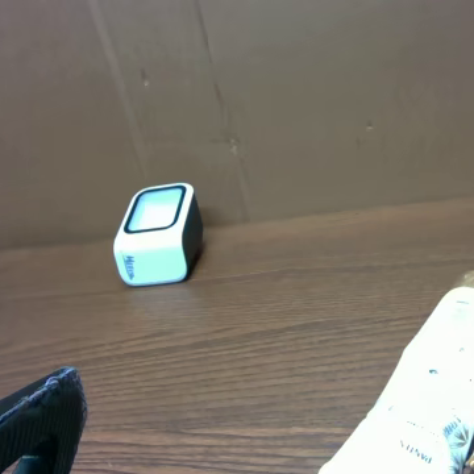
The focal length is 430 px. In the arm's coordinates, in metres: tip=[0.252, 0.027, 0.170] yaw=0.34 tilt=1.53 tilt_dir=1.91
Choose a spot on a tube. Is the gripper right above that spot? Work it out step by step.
Tube: pixel (437, 387)
Going straight down, the gripper lands: below the picture
Offset right in the picture ≈ 0.069 m
Offset up in the picture ≈ 0.127 m
Picture right, in the arm's axes = (cos(yaw), sin(yaw)) = (cos(0.34), sin(0.34)) = (0.943, 0.333)
Picture up, in the arm's axes = (-sin(yaw), cos(yaw)) = (-0.333, 0.943)
Move = offset right · picture right + offset up · picture up = 0.069 · (0.943, 0.333) + 0.127 · (-0.333, 0.943) = (0.023, 0.143) m
Goal = tip + move = (0.252, 0.027) + (0.023, 0.143) = (0.275, 0.170) m
Length of the move = √(0.023² + 0.143²) = 0.145 m
Lined up (within 0.02 m)? 0.145 ≥ 0.02, so no
